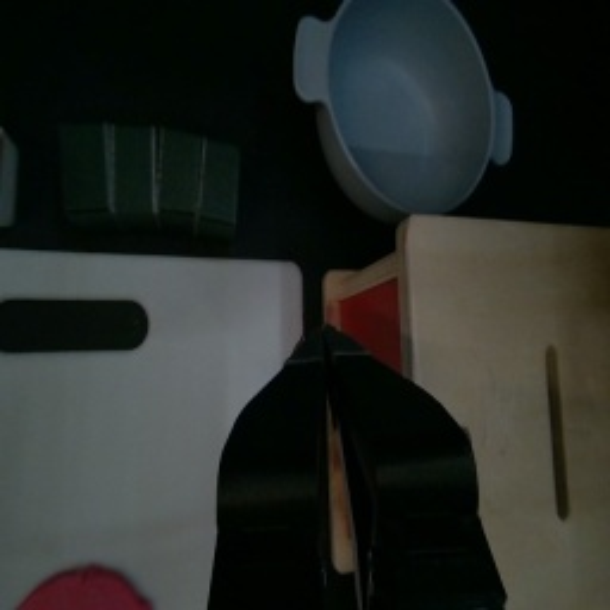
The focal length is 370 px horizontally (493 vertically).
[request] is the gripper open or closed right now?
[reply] it looks closed, with the tips touching.
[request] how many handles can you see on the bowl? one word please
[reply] two
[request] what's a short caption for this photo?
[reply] robot gripper over a dim tabletop
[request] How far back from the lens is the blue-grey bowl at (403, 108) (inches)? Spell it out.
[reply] Twelve inches
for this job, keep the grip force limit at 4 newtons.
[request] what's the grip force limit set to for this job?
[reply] 4 newtons
